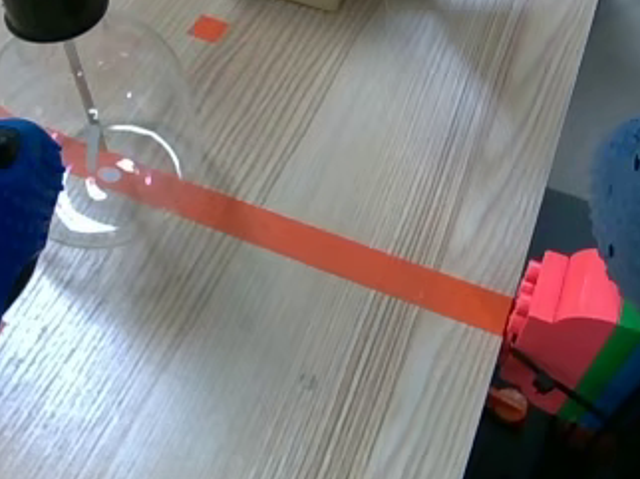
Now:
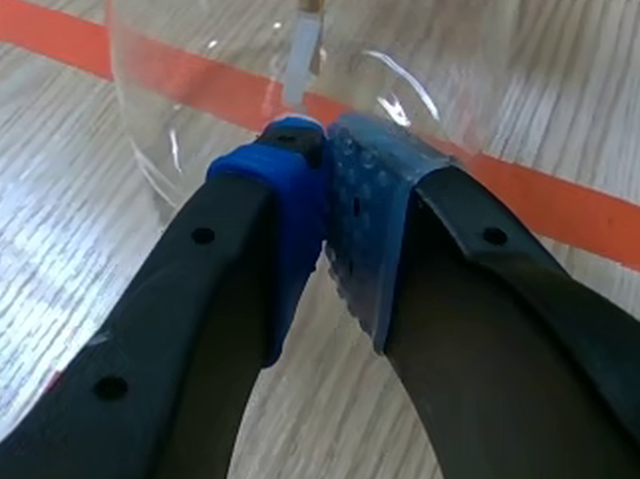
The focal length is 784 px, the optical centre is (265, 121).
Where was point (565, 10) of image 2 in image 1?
[279, 96]
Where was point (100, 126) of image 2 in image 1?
hidden
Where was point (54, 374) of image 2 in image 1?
out of view
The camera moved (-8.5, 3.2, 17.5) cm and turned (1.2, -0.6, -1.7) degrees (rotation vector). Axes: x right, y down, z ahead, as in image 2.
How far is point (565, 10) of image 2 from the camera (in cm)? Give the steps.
Match in image 1: (279, 96)
Lens distortion: small
Without the rotation = (279, 96) rotated by (-1.2, 0.6, 1.7) degrees = (288, 113)
Disparity in x = 288 − 565 = -277 px
Pixels from centre = 288 − 265 = 23 px
Depth = (focal length × move right − pixels from centre × move ahead) / disparity = (784 × (-8.5) − 23 × 17.5) / (-277) = (-6664 − 402.5) / (-277) = -7066.5 / (-277) = 25.5 cm
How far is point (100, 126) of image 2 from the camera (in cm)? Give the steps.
Match in image 1: hidden, so can't triangulate
Depth by eye ≈ 22.1 cm
